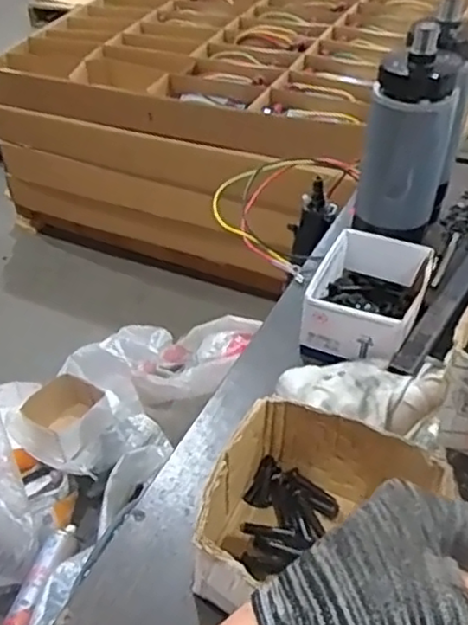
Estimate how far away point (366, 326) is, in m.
0.580
